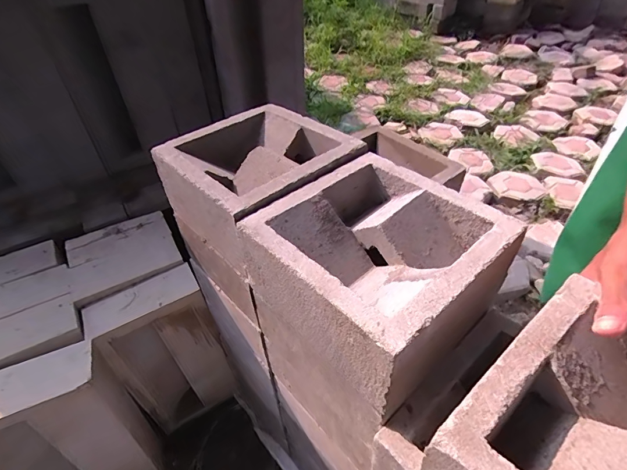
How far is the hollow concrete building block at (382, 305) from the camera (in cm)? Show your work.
Edge pixels: (243, 220), (420, 382)
True size ≈ 25.4 cm
Apparent size = √((420 - 243)² + (382 - 220)²) = 240 px
Focal length ≈ 360 px
Distance from the camera = focal length × true size / apparent size = 360 × 25.4 / 240 = 38.1 cm
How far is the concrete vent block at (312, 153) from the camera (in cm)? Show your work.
Edge pixels: (226, 263), (354, 138)
True size ≈ 24.2 cm
Apparent size = √((354 - 226)² + (263 - 138)²) = 179 px
Distance from the camera = focal length × true size / apparent size = 360 × 24.2 / 179 = 48.7 cm
